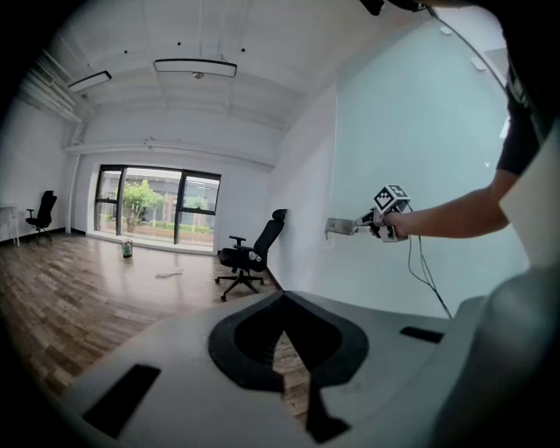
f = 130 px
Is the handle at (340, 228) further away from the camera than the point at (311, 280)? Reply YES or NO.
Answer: NO
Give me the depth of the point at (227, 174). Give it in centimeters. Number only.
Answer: 262.9
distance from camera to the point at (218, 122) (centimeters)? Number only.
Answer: 224.6
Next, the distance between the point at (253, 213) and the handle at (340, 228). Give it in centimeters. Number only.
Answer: 242.2
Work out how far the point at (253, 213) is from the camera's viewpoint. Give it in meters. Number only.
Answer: 2.868
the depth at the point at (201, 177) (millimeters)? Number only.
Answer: 2623
